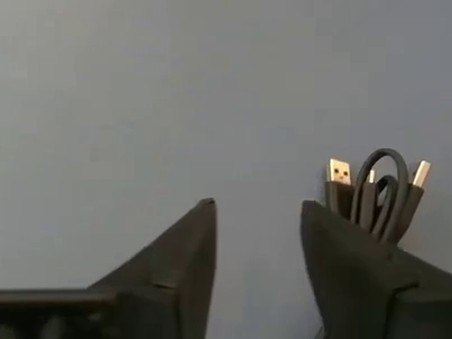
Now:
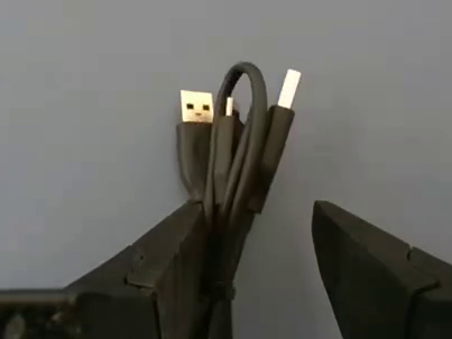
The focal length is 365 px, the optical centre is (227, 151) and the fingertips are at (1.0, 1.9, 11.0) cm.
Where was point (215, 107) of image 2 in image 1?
[358, 175]
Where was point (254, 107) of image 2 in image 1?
[399, 179]
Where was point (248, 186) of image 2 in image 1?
[390, 238]
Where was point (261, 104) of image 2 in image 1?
[404, 178]
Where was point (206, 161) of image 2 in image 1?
[349, 213]
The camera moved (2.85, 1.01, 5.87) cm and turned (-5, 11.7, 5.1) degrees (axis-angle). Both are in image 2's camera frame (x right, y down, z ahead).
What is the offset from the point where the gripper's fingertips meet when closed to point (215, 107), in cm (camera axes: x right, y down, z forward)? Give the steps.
In image 1: (358, 175)
Lens distortion: small
With the camera's turn undone = (358, 175) rotated by (5, -11.7, -5.1) degrees = (279, 135)
Parallax in x = 279 − 215 = 64 px
Pixels from centre = 279 − 227 = 52 px
Depth = (focal length × move right − pixels from centre × move ahead) ÷ parallax = (365 × 2.85 − 52 × 5.87) ÷ 64 = (1040.25 − 305.24) ÷ 64 = 735.01 ÷ 64 = 11.5 cm
Right of the camera = (x − centre x) × depth ÷ focal length = (215 − 227) × 11.5 ÷ 365 = -0.4 cm
Down from the camera = (y − centre y) × depth ÷ focal length = (107 − 151) × 11.5 ÷ 365 = -1.4 cm
From the fingertips = (right, down, depth) − fingertips = (-0.4, -1.4, 11.5) − (1.0, 1.9, 11.0) = (-1.4, -3.3, 0.5) cm
Would the fingertips close on that exact spot? no
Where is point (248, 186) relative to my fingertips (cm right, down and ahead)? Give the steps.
In image 1: (390, 238)
Lens distortion: small
With the camera's turn undone = (390, 238) rotated by (5, -11.7, -5.1) degrees = (310, 190)
Parallax in x = 310 − 248 = 62 px
Pixels from centre = 310 − 227 = 83 px
Depth = (focal length × move right − pixels from centre × move ahead) ÷ parallax = (365 × 2.85 − 83 × 5.87) ÷ 62 = (1040.25 − 487.21) ÷ 62 = 553.04 ÷ 62 = 8.9 cm
Right of the camera = (x − centre x) × depth ÷ focal length = (248 − 227) × 8.9 ÷ 365 = 0.5 cm
Down from the camera = (y − centre y) × depth ÷ focal length = (186 − 151) × 8.9 ÷ 365 = 0.9 cm
From the fingertips = (right, down, depth) − fingertips = (0.5, 0.9, 8.9) − (1.0, 1.9, 11.0) = (-0.5, -1.0, -2.1) cm
Would the fingertips close on that exact spot? maybe
